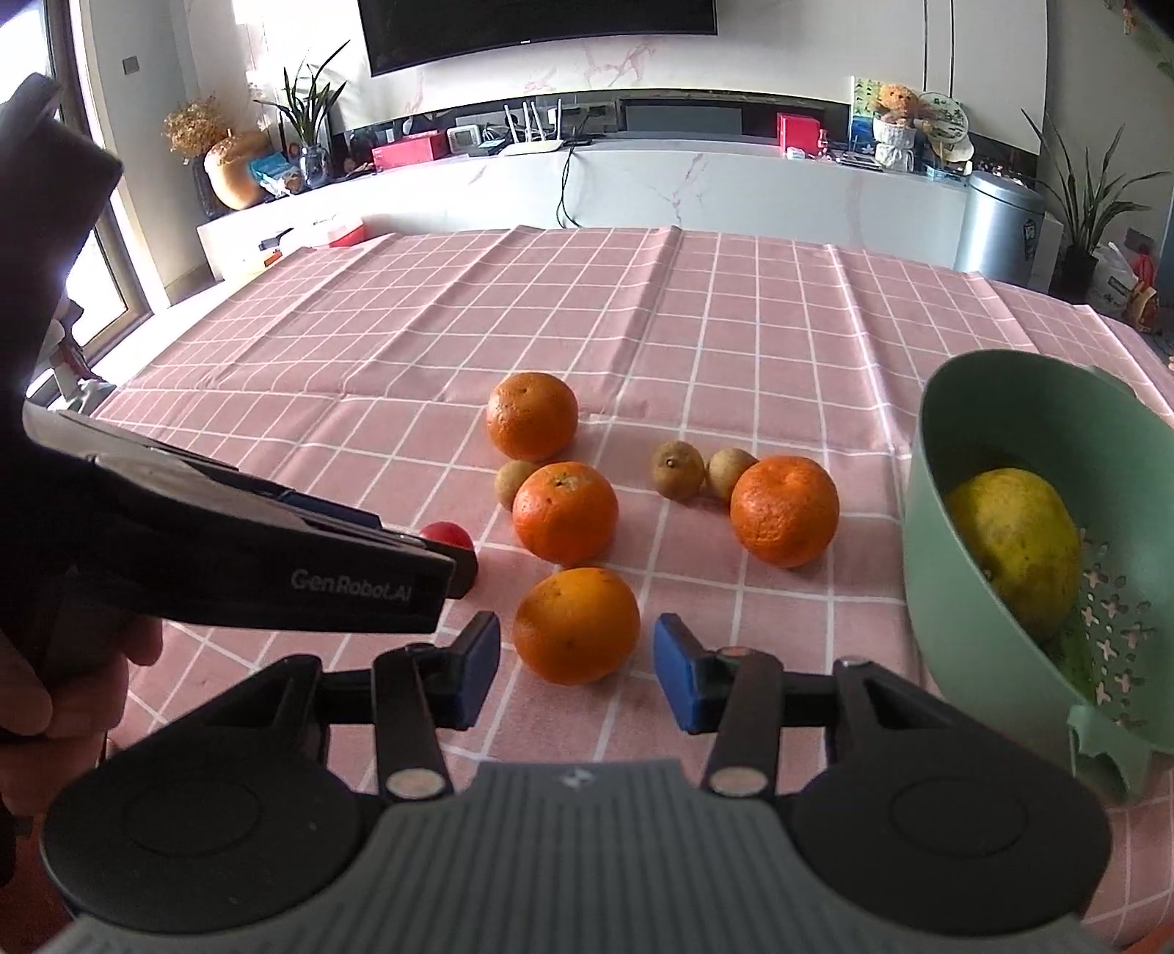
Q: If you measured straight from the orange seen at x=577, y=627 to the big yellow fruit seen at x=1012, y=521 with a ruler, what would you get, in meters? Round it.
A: roughly 0.14 m
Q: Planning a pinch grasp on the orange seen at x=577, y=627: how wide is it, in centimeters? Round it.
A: roughly 4 cm
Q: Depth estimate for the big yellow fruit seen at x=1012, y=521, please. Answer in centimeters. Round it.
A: roughly 12 cm
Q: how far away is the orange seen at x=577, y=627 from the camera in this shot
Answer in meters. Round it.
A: roughly 0.17 m
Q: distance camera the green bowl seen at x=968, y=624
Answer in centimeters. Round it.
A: roughly 12 cm
